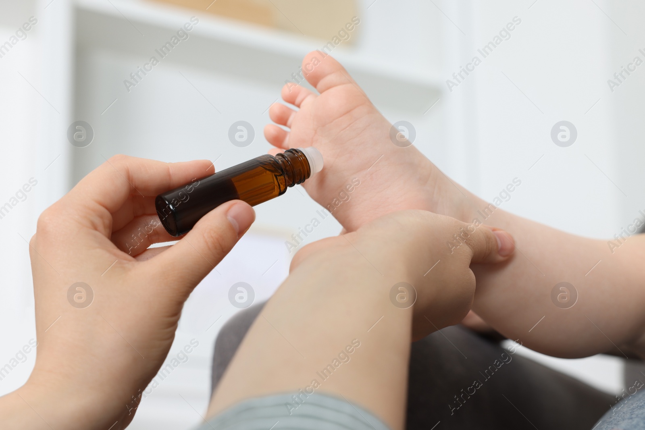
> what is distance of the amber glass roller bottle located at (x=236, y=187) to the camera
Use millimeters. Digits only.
268
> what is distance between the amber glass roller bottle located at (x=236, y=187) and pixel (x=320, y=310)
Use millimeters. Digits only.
89
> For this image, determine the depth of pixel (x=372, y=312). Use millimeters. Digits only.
200
